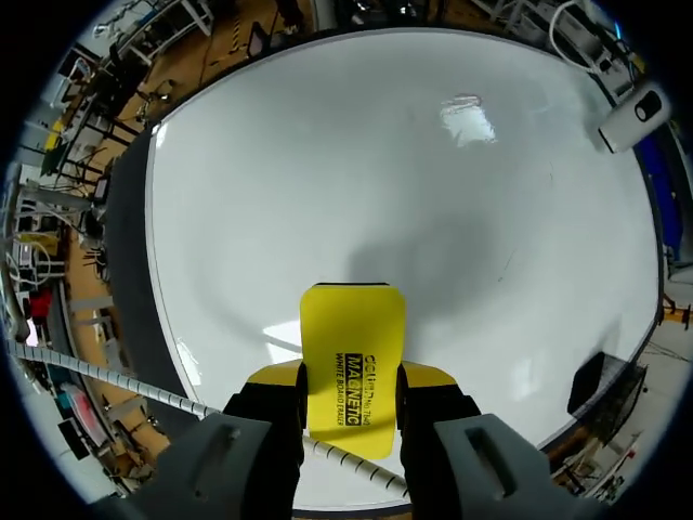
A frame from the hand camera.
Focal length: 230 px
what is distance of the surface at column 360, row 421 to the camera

Looking through the camera, the surface at column 360, row 421 is about 9.2 cm away.

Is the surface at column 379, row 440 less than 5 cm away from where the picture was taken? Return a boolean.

false

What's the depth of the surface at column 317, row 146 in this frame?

The surface at column 317, row 146 lies at roughly 17.5 cm from the camera.

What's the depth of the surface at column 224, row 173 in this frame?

The range from the camera to the surface at column 224, row 173 is 18.1 cm.

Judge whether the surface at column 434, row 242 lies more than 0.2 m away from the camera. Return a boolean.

false

